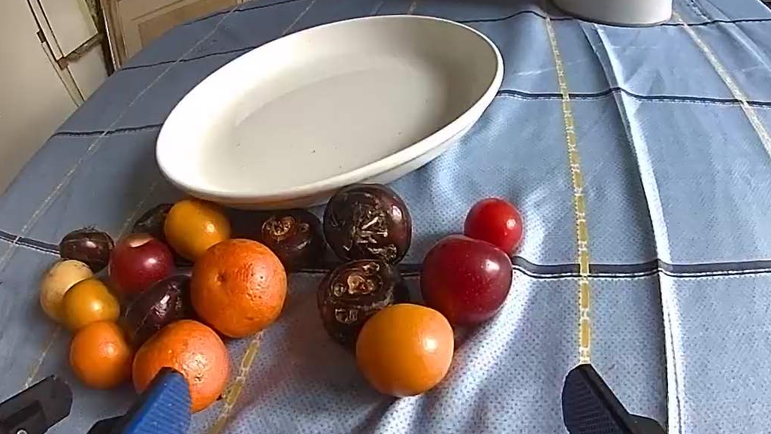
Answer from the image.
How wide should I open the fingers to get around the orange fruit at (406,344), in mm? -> 36
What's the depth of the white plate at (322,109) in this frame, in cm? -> 34.9
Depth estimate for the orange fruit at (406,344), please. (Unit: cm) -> 16.7
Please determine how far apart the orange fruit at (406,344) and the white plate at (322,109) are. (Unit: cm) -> 23.6
